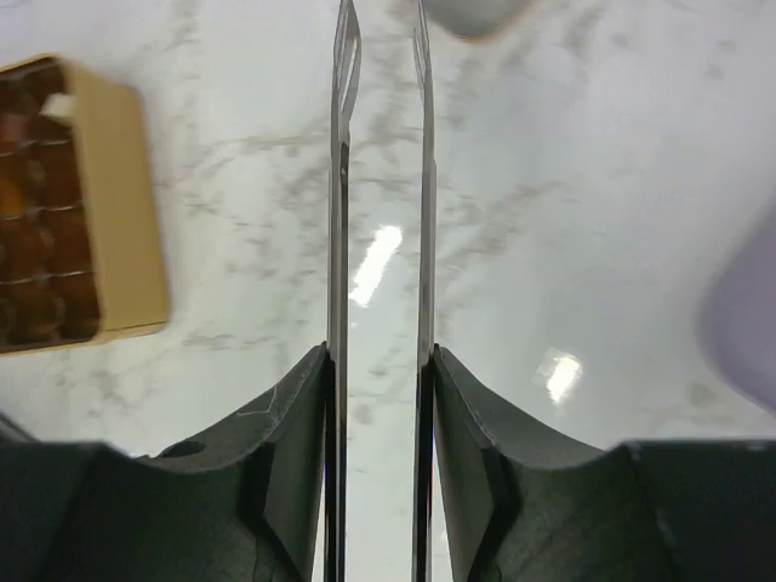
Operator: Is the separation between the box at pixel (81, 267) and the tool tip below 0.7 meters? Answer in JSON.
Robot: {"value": true}
